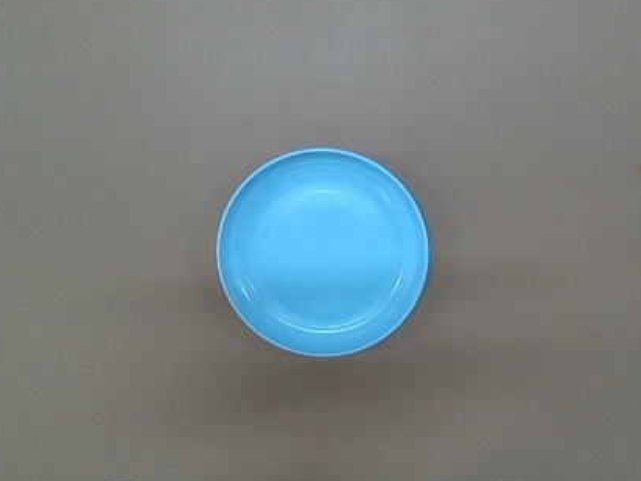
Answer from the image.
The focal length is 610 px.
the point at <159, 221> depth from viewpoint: 590mm.
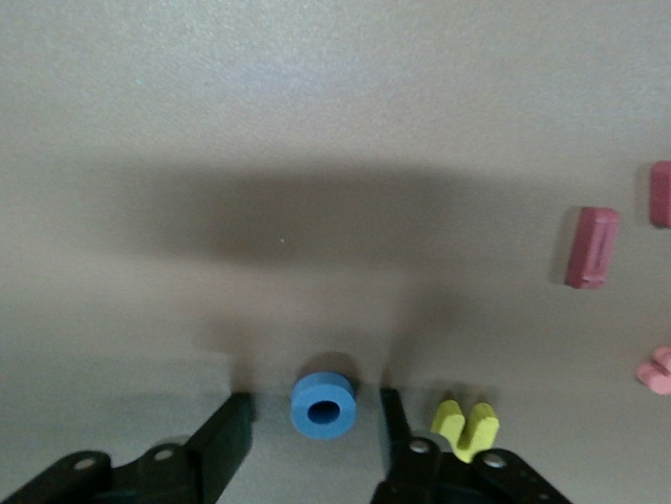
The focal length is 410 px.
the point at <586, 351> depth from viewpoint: 160mm.
